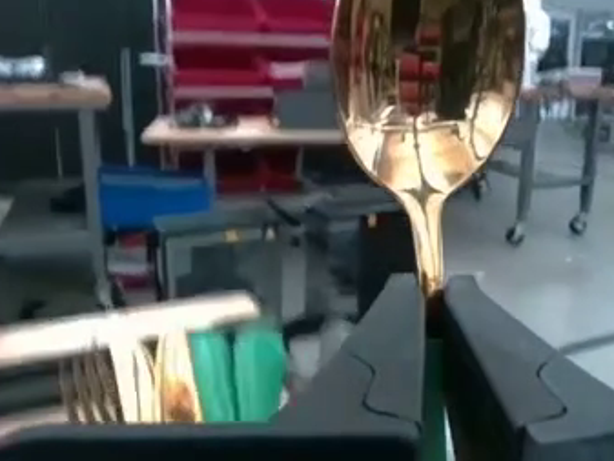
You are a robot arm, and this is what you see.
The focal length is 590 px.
camera range to pixel (99, 17) (metres): 3.73
foreground pick, pixel (332, 184) vs pixel (474, 358): pixel (474, 358)
extra camera distance pixel (354, 219) compared to pixel (436, 347) (metres): 2.25
camera range to pixel (593, 228) (metres): 3.70
